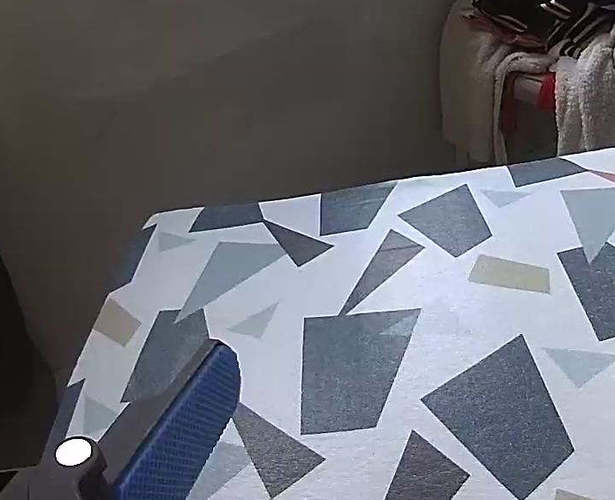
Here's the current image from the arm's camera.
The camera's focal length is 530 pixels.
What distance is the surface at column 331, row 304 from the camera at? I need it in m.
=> Maybe 0.556m.
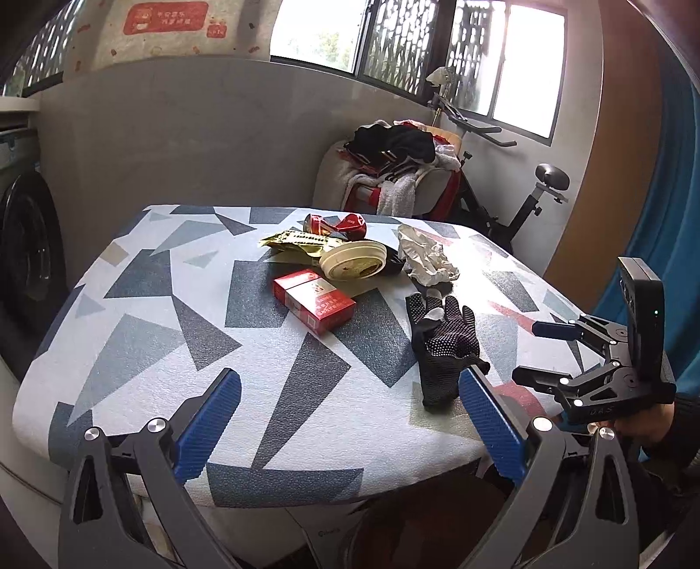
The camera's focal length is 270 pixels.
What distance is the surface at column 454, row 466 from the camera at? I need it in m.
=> Maybe 0.190m.
